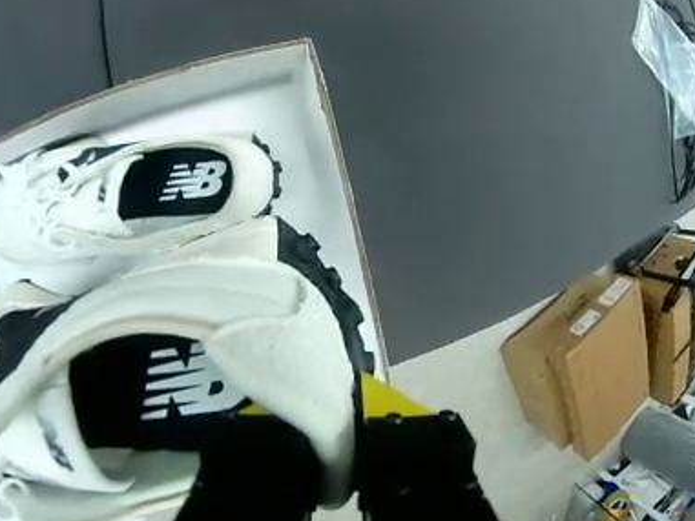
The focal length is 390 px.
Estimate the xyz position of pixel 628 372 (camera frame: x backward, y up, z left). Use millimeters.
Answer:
(-1237, -481, -1169)

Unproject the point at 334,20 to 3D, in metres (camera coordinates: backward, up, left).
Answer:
(-0.332, 0.239, 0.011)

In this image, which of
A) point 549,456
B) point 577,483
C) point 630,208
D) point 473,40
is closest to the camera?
point 473,40

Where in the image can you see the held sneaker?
[143, 377]

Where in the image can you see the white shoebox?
(314, 141)

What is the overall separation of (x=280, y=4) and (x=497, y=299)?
412 millimetres

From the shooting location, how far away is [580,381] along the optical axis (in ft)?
3.75

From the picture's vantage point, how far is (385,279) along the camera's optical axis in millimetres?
402

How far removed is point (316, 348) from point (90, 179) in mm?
219

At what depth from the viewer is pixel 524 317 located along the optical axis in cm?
142.9

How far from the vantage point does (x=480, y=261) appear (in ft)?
1.41

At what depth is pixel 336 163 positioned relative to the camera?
0.26 m

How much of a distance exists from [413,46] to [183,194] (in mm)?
275

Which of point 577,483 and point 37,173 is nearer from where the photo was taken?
point 37,173

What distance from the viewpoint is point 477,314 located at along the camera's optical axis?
44.3cm

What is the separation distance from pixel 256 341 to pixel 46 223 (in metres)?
0.24

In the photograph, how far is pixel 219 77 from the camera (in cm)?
26.6

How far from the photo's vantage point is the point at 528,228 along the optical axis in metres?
0.44

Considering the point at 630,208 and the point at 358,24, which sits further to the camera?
the point at 630,208
